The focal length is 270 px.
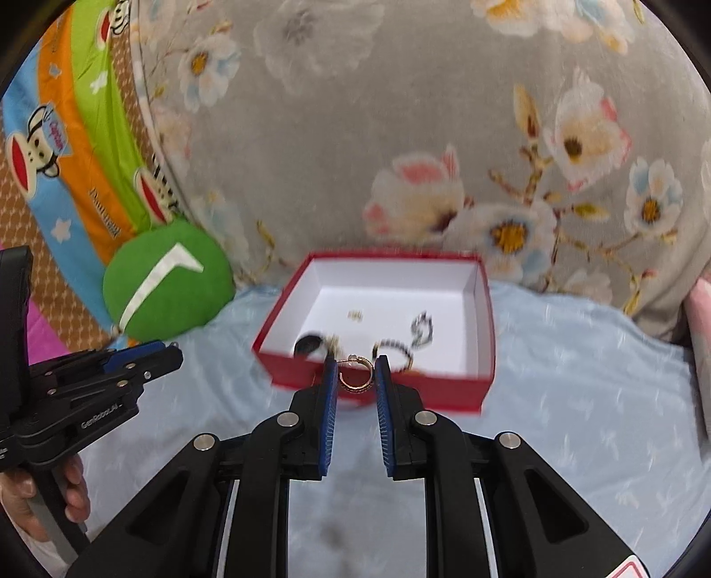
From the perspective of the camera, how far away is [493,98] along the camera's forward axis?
10.71 inches

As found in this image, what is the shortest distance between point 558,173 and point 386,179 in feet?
0.925

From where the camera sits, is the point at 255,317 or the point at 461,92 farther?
the point at 255,317

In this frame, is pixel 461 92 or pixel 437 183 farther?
pixel 437 183

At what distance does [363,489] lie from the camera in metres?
0.262

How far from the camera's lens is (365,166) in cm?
40.4

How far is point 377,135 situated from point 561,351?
451 mm

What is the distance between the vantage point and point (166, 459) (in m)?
0.285

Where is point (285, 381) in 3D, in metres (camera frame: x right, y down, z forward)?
(-0.111, 0.128, 0.405)

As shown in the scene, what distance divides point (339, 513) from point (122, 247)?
2.462 feet

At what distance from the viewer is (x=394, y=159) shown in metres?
0.382

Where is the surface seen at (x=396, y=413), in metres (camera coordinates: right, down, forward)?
(0.013, 0.037, 0.083)

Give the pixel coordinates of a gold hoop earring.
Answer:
(355, 376)

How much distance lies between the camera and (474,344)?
0.413 m

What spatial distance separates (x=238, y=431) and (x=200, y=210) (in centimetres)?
51.0

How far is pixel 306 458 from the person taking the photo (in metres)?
0.067

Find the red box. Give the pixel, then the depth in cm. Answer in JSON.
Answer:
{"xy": [445, 389], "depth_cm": 30.7}

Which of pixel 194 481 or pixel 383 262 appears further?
pixel 383 262

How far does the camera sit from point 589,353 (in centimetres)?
33.7
